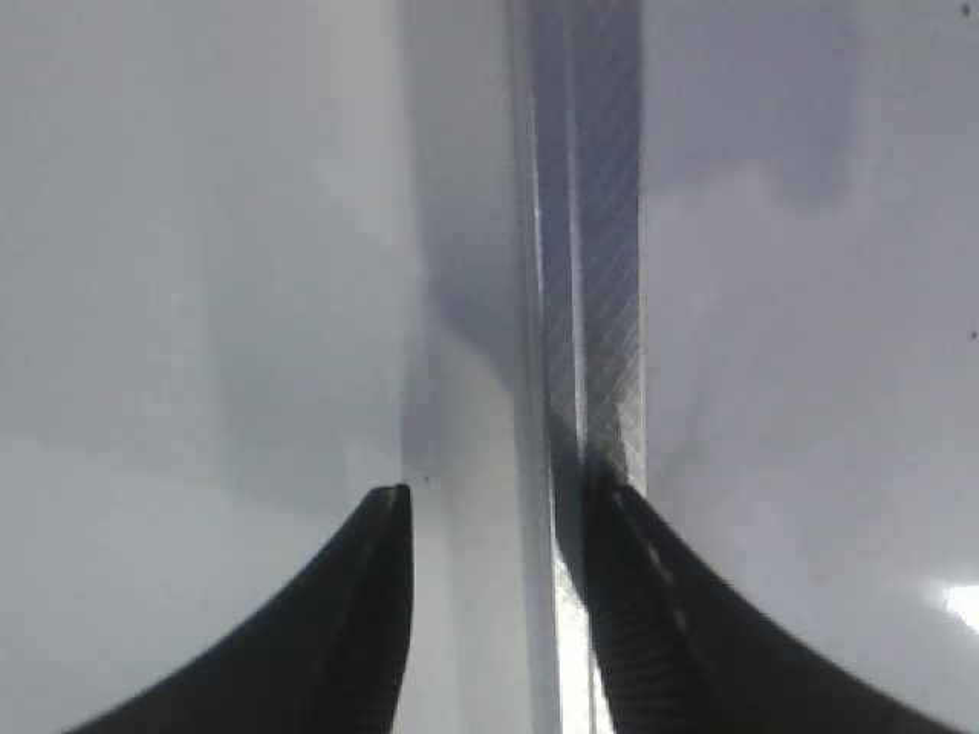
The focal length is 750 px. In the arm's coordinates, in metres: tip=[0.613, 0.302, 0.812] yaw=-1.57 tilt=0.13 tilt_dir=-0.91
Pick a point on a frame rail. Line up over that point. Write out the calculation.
Frame rail: at (589, 306)
Spot straight below the gripper: (495, 498)
Gap right in the image ≈ 0.014 m
Gap up in the image ≈ 0.037 m
Image right, in the arm's axes = (cos(yaw), sin(yaw)) = (cos(-1.57), sin(-1.57)) = (0.001, -1.000)
Image up, in the arm's axes = (-sin(yaw), cos(yaw)) = (1.000, 0.001)
Move = gap right × image right + gap up × image up = 0.014 × (0.001, -1.000) + 0.037 × (1.000, 0.001) = (0.037, -0.014) m
New position = tip + move = (0.613, 0.302) + (0.037, -0.014) = (0.650, 0.288) m
Distance to move = √(0.037² + (-0.014)²) = 0.040 m
Already lined up (within 0.02 m)? 0.040 ≥ 0.02, so no
